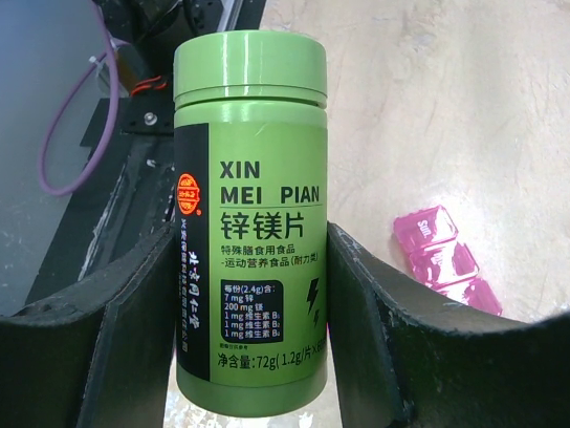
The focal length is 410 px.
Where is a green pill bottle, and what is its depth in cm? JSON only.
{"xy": [249, 87], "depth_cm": 11.0}
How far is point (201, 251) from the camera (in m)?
0.114
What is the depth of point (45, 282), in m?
0.368
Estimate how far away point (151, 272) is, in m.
0.101
